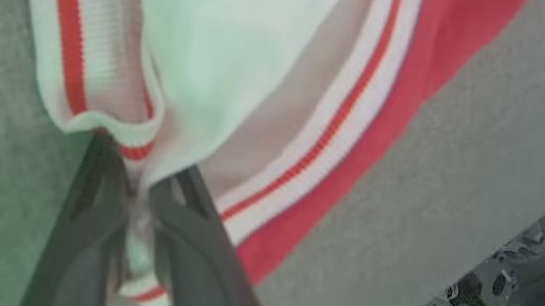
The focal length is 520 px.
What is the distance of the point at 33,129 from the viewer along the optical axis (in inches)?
3.12

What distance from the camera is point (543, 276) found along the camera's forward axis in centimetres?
85.4

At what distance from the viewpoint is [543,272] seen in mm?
851

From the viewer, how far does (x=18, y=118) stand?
76mm
